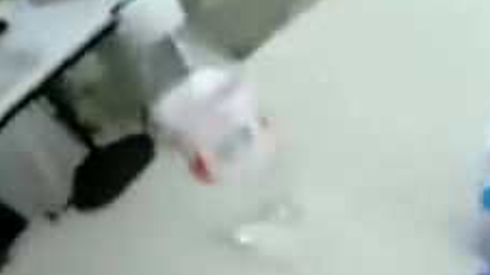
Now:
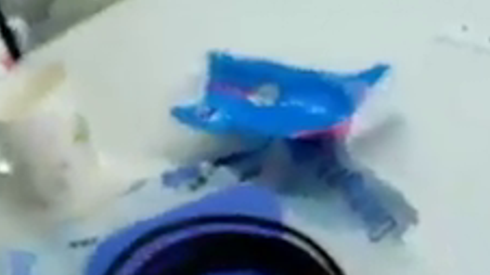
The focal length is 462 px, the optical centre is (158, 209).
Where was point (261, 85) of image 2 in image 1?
out of view
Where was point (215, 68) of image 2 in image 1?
out of view
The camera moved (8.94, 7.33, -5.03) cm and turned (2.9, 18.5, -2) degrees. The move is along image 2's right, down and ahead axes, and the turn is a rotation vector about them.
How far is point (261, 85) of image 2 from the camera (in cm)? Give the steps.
In image 1: out of view, so can't triangulate
Depth by eye ≈ 29.2 cm
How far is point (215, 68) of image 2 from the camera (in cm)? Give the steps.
In image 1: out of view, so can't triangulate
Depth by eye ≈ 30.3 cm
